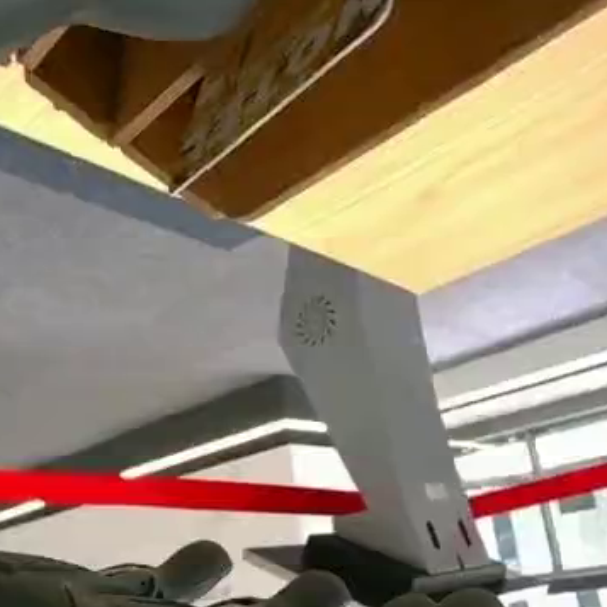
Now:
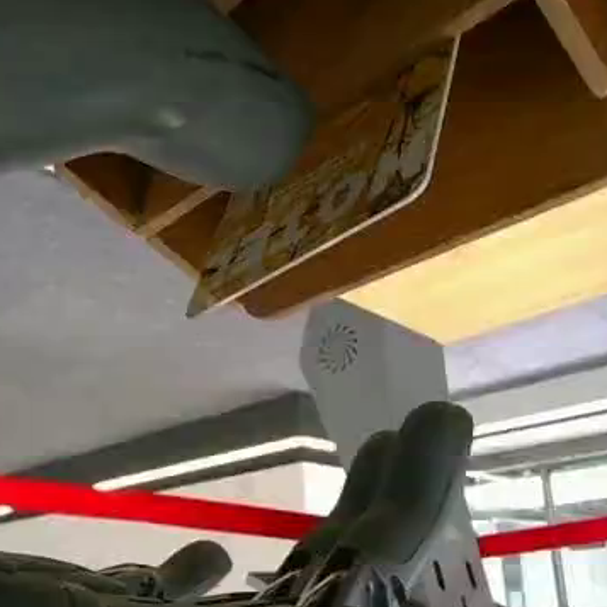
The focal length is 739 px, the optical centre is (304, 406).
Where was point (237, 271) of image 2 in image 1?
[213, 142]
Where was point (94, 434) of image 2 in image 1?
[79, 434]
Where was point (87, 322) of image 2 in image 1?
[63, 320]
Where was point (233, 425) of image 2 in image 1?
[218, 414]
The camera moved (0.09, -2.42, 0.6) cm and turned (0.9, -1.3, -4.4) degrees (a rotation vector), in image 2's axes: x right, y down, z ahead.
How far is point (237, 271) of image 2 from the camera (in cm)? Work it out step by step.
Same point in image 1: (213, 142)
Lens distortion: small
Corrected for the turn = (213, 142) rotated by (-0.9, 1.3, 4.4) degrees = (250, 150)
Parallax in y = 150 − 271 = -121 px
Pixels from centre = 150 − 406 = -256 px
Depth = (focal length × move down − pixels from centre × move ahead) ÷ parallax = (739 × (-2.42) − (-256) × 0.6) ÷ (-121) = (-1788.38 − (-153.6)) ÷ (-121) = -1634.78 ÷ (-121) = 13.5 cm
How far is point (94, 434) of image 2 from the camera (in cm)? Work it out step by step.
Same point in image 1: (79, 434)
Lens distortion: small
Corrected for the turn = (79, 434) rotated by (-0.9, 1.3, 4.4) degrees = (95, 429)
Parallax in y = 429 − 434 = -5 px, too small to triangulate
Estimated depth ≈ 377.6 cm
